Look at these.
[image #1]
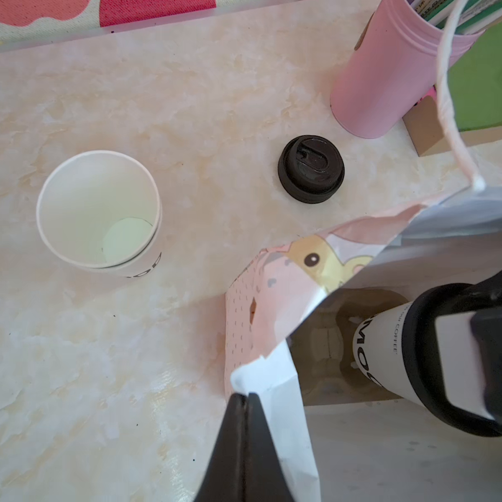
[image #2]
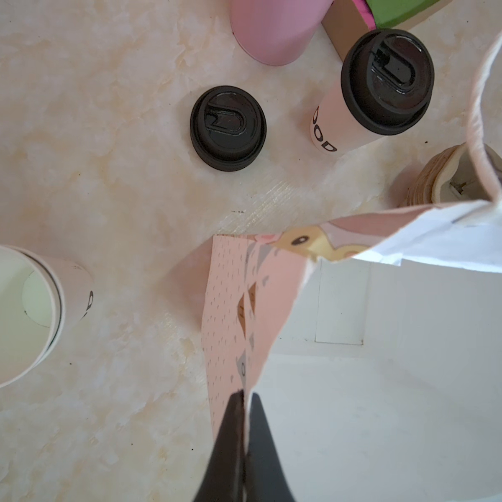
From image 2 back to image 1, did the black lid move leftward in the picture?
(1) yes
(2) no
(2) no
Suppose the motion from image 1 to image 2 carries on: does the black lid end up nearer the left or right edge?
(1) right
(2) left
(2) left
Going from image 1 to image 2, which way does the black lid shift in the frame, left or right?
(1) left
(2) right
(1) left
